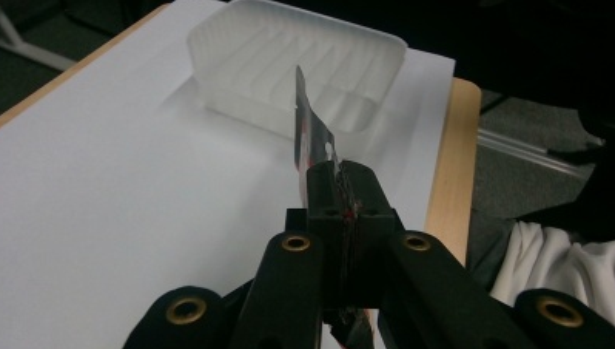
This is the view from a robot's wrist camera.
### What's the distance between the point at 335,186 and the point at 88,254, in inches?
12.0 in

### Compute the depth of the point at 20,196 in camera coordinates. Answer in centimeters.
33.7 cm

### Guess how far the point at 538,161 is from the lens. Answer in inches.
49.3 in

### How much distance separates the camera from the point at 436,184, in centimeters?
40.5 cm

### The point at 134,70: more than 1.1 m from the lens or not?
no

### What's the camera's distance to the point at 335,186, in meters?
0.097 m

